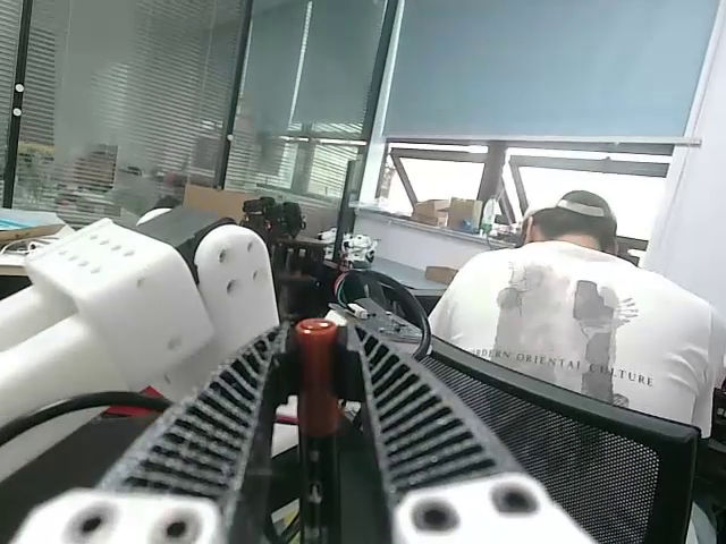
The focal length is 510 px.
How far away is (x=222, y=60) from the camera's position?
3044mm

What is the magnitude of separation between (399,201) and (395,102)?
637mm

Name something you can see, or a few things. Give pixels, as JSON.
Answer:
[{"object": "pen", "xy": [314, 380]}]

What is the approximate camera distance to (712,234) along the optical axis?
1.97m

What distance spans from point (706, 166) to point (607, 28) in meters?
0.81

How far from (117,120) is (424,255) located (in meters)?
1.85

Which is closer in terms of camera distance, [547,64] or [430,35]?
[547,64]

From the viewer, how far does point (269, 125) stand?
337.9 cm

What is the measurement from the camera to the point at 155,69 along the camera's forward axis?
2.79m

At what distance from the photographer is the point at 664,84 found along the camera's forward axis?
7.080 ft

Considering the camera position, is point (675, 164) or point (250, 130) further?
point (250, 130)

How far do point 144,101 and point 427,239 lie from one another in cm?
176.2

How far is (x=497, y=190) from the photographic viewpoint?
2.80 m

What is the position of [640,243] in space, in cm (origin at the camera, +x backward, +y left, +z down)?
(-220.8, -121.0, -9.2)

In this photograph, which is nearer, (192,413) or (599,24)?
(192,413)

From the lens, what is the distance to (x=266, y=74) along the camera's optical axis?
331.1cm

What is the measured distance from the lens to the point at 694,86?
6.808 ft

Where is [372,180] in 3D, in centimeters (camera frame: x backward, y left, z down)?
(-345.4, -10.8, -56.4)
